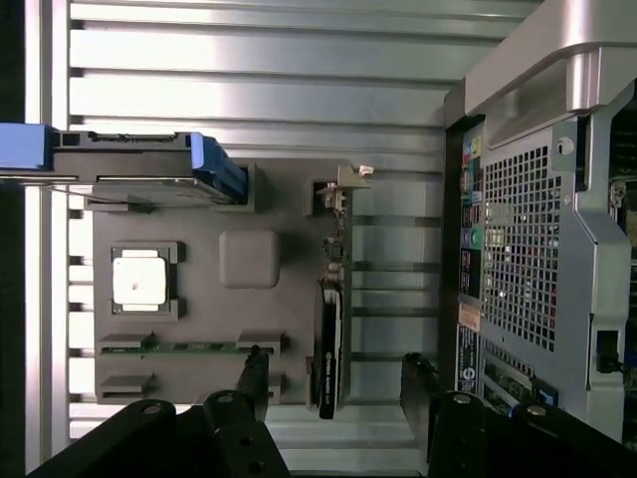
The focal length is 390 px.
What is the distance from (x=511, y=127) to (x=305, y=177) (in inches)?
6.25

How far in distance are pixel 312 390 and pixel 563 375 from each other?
170 millimetres

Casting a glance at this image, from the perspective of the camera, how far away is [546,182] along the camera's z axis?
0.211m

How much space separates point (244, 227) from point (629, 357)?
0.344 meters

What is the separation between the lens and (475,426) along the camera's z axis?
0.088 metres

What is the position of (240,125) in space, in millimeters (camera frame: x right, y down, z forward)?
(-66, -101, 335)

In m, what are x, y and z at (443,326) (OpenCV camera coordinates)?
(0.106, 0.070, 0.330)

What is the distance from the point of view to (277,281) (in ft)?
0.646

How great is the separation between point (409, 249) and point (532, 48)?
181 millimetres

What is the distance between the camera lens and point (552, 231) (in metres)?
0.205

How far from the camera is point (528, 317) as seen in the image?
0.229 m

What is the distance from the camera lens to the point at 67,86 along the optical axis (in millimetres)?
330

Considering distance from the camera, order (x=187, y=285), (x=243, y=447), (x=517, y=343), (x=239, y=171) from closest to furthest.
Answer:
(x=243, y=447) < (x=517, y=343) < (x=239, y=171) < (x=187, y=285)

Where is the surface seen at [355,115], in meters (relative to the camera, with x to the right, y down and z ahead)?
(0.033, -0.111, 0.337)

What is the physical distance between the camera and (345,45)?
1.100 ft

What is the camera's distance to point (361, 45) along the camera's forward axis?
0.336 metres

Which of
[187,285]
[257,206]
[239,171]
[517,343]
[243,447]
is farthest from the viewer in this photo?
[187,285]

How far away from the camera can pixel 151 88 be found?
333mm

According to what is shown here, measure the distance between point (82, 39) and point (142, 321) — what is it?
9.65 inches

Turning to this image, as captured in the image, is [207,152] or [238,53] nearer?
[207,152]

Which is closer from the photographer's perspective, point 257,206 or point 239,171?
point 239,171

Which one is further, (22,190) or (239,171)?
(22,190)

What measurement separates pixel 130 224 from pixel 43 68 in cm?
15.4
